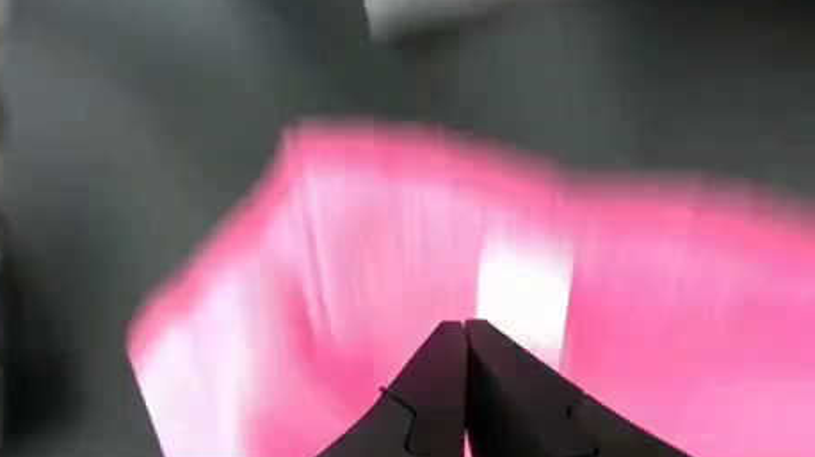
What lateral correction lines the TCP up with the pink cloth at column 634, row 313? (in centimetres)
4.2 cm right
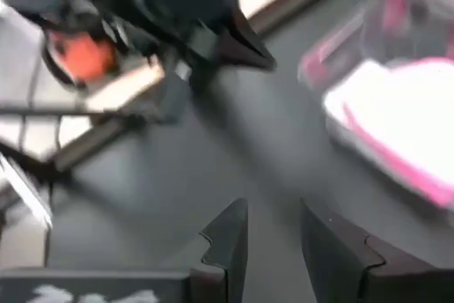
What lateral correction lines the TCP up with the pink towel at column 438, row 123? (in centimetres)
18.4 cm right
